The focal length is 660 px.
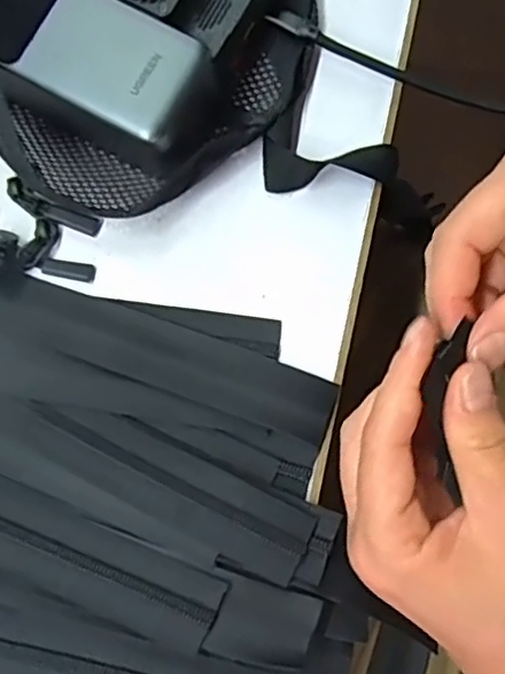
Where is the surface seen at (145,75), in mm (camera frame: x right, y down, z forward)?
(-47, -114, 289)

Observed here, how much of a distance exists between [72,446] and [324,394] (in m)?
0.115

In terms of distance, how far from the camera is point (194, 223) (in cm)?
33.2

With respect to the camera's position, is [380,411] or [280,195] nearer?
[380,411]

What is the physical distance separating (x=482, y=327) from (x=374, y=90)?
6.58 inches

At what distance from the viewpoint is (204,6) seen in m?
0.315

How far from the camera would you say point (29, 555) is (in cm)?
28.5

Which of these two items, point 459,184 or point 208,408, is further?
point 459,184

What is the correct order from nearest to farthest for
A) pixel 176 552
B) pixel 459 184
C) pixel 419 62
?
1. pixel 176 552
2. pixel 459 184
3. pixel 419 62

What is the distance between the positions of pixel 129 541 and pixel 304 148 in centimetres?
20.6

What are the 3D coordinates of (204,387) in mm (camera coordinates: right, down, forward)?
(-22, 23, 307)

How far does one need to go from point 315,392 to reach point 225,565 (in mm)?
85

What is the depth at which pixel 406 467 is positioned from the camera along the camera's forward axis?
0.760ft

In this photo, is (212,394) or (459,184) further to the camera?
(459,184)

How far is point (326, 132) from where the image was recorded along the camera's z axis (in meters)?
0.340

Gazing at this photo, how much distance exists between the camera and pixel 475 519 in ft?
0.757

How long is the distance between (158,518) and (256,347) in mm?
88

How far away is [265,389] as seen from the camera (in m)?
0.306

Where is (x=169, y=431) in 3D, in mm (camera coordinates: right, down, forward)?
(-38, 43, 302)

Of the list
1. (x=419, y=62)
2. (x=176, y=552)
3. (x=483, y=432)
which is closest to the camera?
(x=483, y=432)

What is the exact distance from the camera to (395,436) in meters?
0.232

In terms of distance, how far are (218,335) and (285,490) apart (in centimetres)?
7.7

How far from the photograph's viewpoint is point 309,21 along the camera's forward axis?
33.2 centimetres
